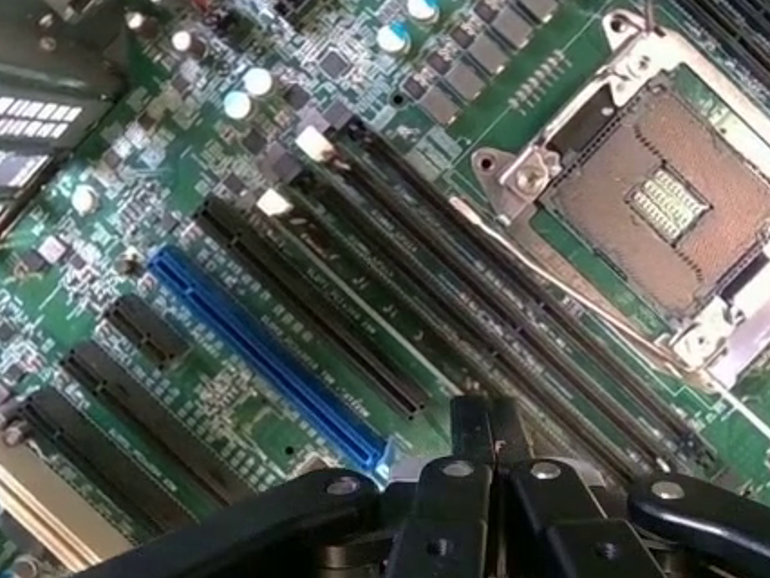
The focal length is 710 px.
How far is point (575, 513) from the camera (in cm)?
9.9
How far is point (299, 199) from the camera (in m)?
0.213
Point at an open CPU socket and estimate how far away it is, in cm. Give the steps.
Position in the image: (669, 203)
Opposite edges: (610, 264), (760, 108)
Apparent size = √((760 - 610)² + (264 - 108)²) = 216 px
Real size ≈ 6.4 cm
Depth = focal length · real size / apparent size = 710 · 6.4 / 216 = 21.0 cm
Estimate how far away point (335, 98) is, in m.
0.214
